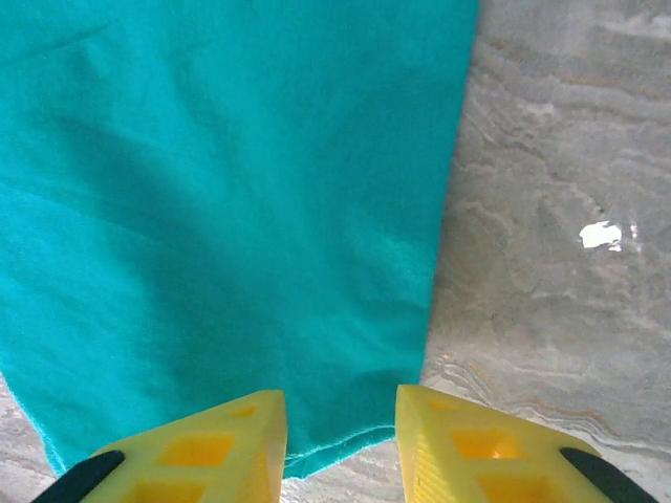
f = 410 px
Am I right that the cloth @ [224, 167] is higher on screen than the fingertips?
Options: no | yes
yes
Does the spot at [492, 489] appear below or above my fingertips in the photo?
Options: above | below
below
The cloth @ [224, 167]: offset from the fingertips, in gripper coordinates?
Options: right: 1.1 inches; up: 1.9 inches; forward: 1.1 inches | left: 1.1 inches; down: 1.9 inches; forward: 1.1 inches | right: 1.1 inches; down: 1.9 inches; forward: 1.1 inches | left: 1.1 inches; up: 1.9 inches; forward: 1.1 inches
left: 1.1 inches; up: 1.9 inches; forward: 1.1 inches
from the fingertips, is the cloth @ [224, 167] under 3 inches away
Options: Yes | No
Yes
